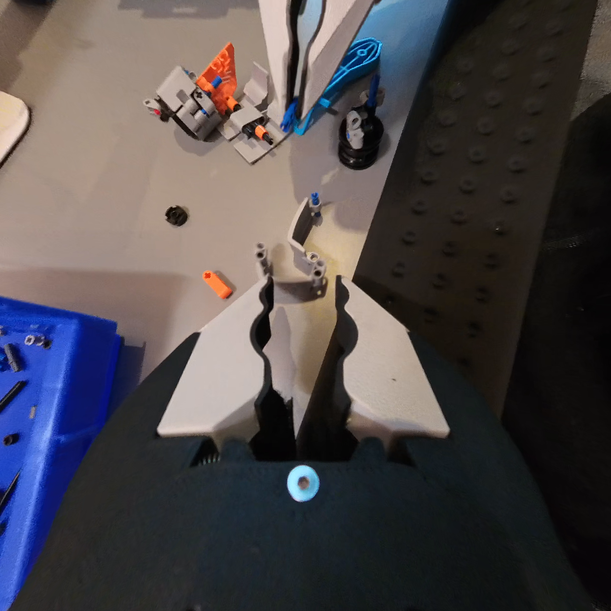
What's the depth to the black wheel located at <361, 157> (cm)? 18.2
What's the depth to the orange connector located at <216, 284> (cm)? 18.1
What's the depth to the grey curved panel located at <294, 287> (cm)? 18.1
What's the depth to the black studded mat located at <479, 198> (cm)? 15.8
